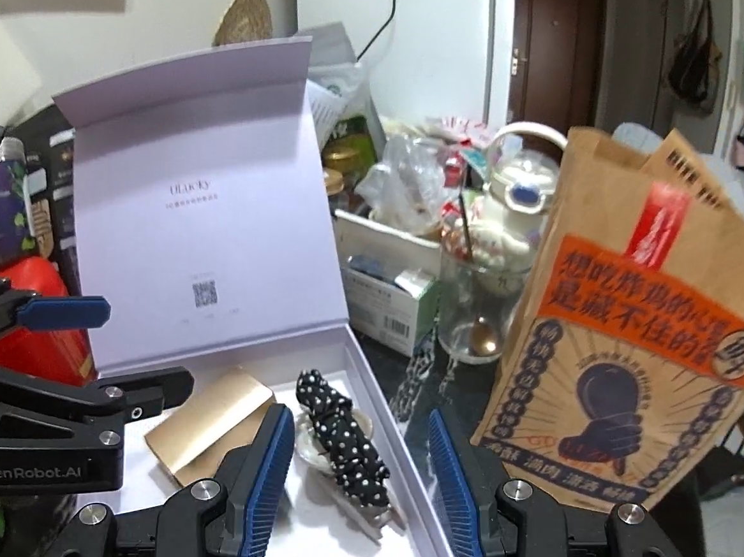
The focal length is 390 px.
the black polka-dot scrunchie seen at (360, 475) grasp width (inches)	1
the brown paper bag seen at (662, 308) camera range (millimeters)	142
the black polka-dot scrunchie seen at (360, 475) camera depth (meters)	0.21
